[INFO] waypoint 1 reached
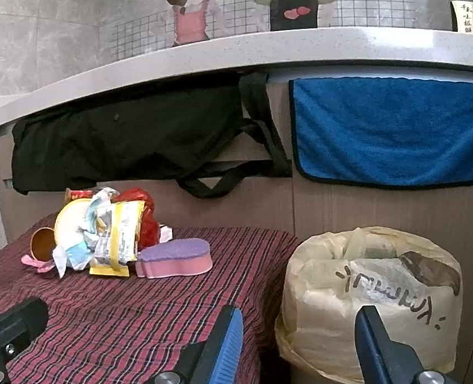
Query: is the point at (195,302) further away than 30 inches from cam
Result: No
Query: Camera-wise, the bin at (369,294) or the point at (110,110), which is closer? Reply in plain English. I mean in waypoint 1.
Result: The bin at (369,294) is the nearer one.
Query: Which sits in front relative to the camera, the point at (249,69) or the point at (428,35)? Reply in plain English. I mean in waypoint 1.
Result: The point at (428,35) is closest.
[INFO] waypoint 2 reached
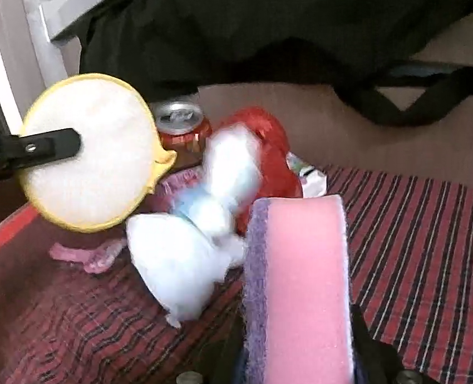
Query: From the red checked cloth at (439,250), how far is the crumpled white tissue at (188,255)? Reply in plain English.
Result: I'd say 7.3 inches.
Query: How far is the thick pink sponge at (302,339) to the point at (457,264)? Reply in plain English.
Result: 7.4 inches
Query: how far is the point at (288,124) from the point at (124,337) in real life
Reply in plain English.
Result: 11.4 inches
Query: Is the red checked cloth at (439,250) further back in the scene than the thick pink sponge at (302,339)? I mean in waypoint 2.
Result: Yes
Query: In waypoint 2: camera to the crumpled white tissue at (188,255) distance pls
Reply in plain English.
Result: Around 8.3 inches.
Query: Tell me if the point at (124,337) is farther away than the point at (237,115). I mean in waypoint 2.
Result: No
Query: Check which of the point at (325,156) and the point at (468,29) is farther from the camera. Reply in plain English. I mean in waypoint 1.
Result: It's the point at (468,29).
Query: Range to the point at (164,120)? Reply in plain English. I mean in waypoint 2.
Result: I'd say 12.5 inches.
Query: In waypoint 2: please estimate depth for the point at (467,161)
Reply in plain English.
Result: Somewhere near 10.4 inches.
